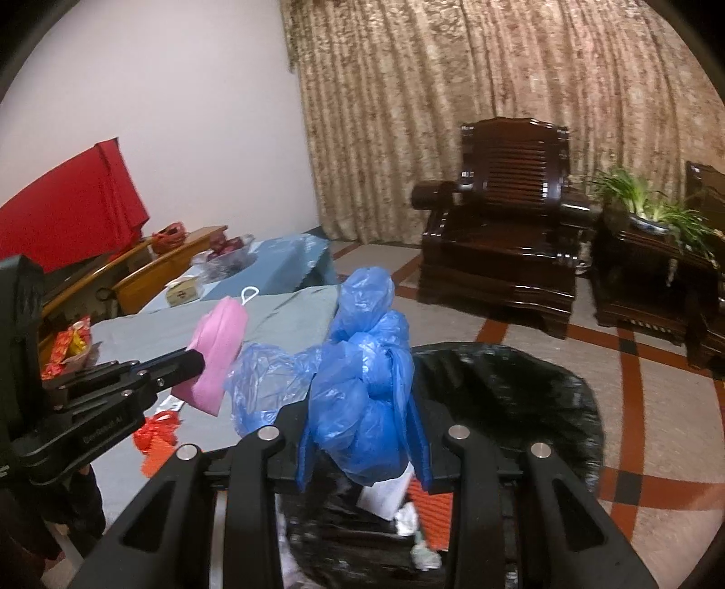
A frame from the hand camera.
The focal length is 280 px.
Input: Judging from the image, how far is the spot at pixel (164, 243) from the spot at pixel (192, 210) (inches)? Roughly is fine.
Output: 21 inches
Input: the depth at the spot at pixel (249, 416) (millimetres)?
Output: 117 millimetres
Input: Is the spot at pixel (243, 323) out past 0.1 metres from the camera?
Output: Yes
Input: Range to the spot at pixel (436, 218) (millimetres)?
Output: 1302 millimetres
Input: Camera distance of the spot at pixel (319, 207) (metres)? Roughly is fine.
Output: 2.68 metres
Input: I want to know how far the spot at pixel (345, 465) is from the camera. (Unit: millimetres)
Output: 94 millimetres
